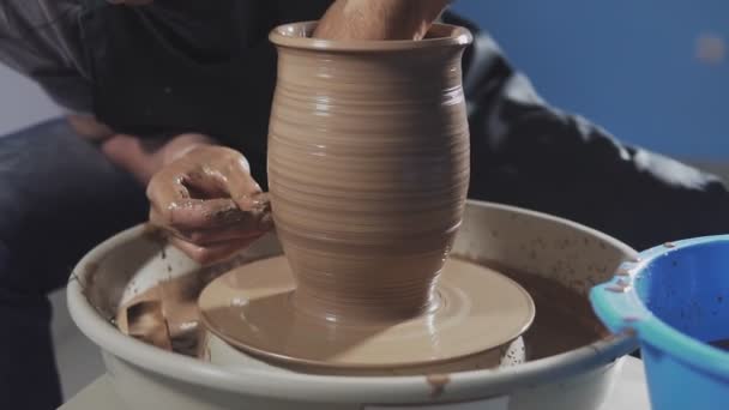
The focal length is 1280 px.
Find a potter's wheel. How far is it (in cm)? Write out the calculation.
Position in the image: (374, 343)
Edge pixels: (202, 319), (532, 319)
Size in the image = 532 - 202 = 330 px
Physical size ≈ 30.4 cm
Depth = focal length × physical size / size in the image = 1280 × 30.4 / 330 = 117.9 cm
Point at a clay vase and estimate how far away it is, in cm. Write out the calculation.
Position in the image: (367, 169)
Edge pixels: (365, 318), (372, 42)
Size in the image = √((372 - 365)² + (318 - 42)²) = 276 px
Physical size ≈ 24.3 cm
Depth = focal length × physical size / size in the image = 1280 × 24.3 / 276 = 112.7 cm
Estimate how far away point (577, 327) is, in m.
1.337
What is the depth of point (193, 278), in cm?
141.6
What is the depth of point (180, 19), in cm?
154.8
